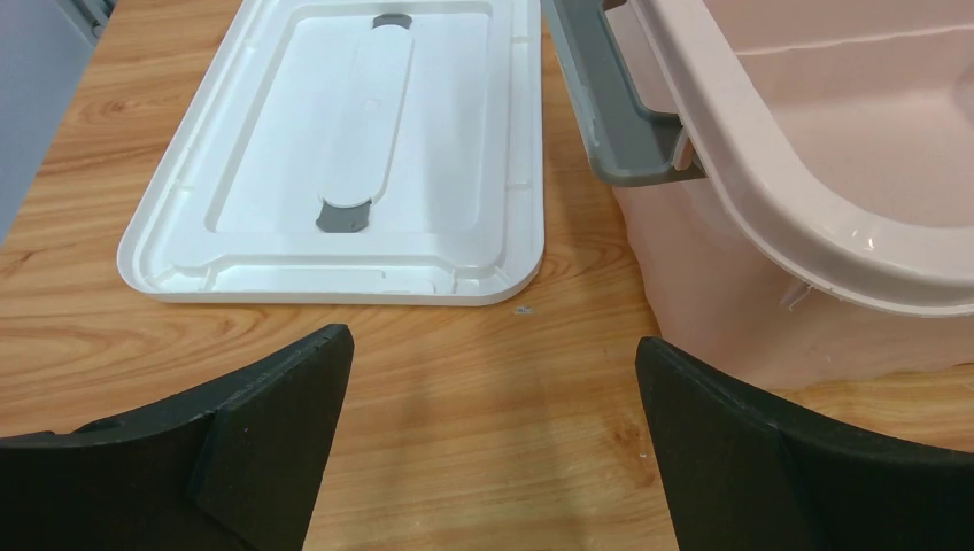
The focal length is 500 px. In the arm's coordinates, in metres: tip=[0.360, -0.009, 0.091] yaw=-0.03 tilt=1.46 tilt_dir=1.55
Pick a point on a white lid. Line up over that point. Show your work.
White lid: at (342, 189)
Spot straight below the gripper: (507, 424)
Error right in the image: about -0.094 m
Error up in the image: about 0.132 m
Image right, in the arm's axes = (cos(yaw), sin(yaw)) = (cos(-0.03), sin(-0.03)) = (1.000, -0.030)
Image up, in the arm's axes = (-sin(yaw), cos(yaw)) = (0.030, 1.000)
Move = error right * image right + error up * image up = -0.094 * (1.000, -0.030) + 0.132 * (0.030, 1.000) = (-0.090, 0.135) m
Target = tip + move = (0.360, -0.009) + (-0.090, 0.135) = (0.270, 0.126) m
Length of the move = sqrt((-0.090)^2 + 0.135^2) = 0.162 m
Lined up to begin with (within 0.02 m)? 0.162 >= 0.02, so no
